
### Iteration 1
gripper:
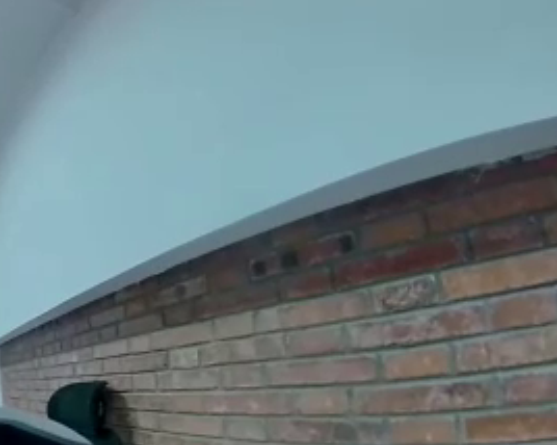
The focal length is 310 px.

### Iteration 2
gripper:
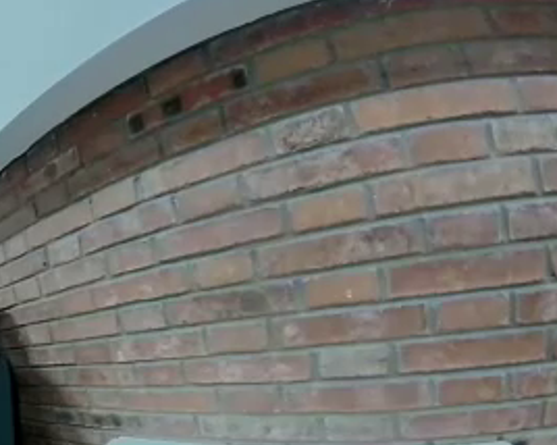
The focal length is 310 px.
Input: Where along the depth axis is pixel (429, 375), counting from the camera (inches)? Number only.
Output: 16.0
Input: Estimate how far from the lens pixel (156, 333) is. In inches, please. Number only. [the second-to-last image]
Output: 30.1
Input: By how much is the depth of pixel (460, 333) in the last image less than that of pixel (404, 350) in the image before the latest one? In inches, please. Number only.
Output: 2.9
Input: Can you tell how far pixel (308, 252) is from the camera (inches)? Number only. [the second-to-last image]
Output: 24.0
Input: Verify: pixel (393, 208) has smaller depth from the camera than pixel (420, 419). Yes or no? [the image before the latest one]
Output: no
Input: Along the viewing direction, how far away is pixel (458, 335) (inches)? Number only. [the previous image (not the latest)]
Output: 17.4
